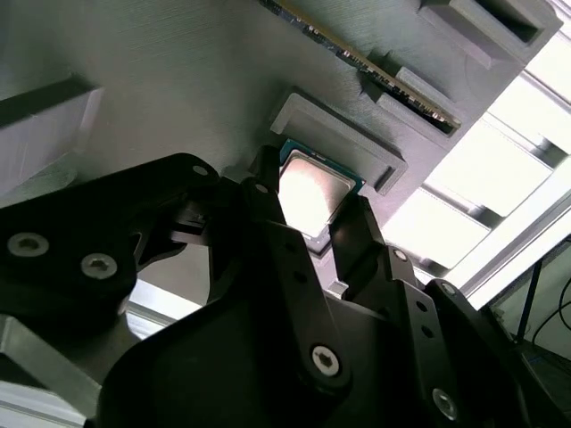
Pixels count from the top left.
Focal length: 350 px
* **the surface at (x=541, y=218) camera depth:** 7.1 inches
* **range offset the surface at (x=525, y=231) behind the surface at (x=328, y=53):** 1.9 inches
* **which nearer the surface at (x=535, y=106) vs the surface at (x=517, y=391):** The surface at (x=517, y=391)
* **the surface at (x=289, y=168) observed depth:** 5.6 inches
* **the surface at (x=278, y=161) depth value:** 5.5 inches
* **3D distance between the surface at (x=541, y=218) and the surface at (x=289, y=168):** 5.4 inches
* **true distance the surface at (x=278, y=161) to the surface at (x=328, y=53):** 1.8 inches
